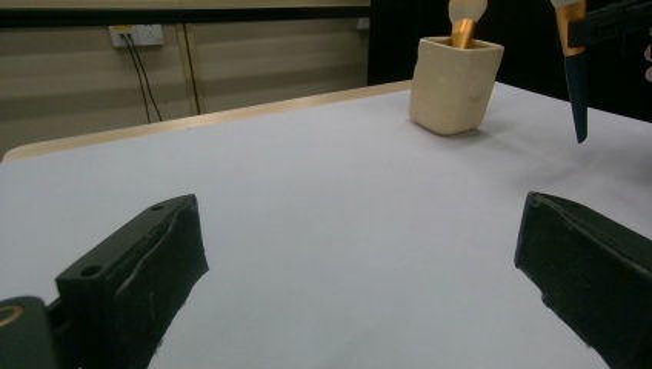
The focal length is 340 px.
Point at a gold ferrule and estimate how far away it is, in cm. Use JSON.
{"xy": [465, 25], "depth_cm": 39.8}
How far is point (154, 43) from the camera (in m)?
1.255
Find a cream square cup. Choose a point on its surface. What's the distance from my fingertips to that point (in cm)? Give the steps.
Where the fingertips would meet: pixel (354, 207), depth ≈ 11.4 cm
Cream square cup: pixel (455, 73), depth ≈ 38.4 cm
Ahead = object depth − fingertip depth = 38.4 − 11.4 = 27.0 cm
Right of the fingertips ≈ 14.0 cm
Down from the fingertips ≈ -13.7 cm
Distance = √(ahead² + right² + down²) = √(27.0² + 14.0² + (-13.7)²) = 33.4 cm
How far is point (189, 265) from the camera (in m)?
0.082
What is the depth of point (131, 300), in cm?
6.2
